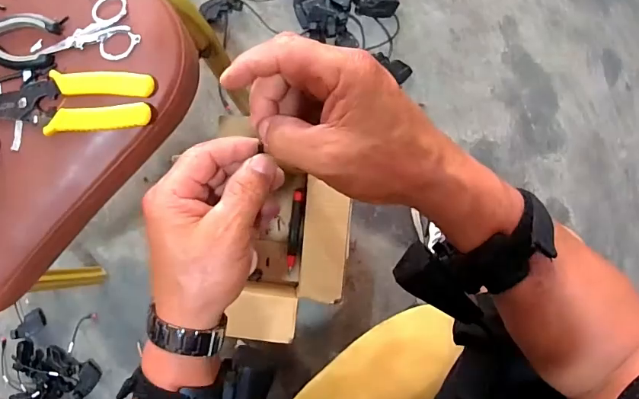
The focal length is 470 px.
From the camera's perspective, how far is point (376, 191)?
0.259 metres

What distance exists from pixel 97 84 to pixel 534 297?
1.152ft

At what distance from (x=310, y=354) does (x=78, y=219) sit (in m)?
0.545

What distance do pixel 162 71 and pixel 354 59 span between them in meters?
0.177

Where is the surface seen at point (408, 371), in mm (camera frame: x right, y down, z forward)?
(110, 206, 531)

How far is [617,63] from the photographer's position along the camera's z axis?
844mm

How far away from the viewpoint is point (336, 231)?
2.163ft

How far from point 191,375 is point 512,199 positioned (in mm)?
229

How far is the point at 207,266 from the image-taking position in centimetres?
27.1

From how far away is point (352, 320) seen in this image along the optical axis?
812mm

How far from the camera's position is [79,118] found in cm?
32.7

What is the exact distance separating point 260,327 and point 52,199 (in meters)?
0.395

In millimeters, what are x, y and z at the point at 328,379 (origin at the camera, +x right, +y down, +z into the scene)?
(16, 226, 559)

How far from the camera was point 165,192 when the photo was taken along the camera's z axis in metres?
0.271

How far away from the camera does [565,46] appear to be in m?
0.837

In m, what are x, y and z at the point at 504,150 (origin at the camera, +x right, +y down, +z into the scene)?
(0.352, -0.089, 0.834)

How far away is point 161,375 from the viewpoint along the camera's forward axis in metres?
0.276
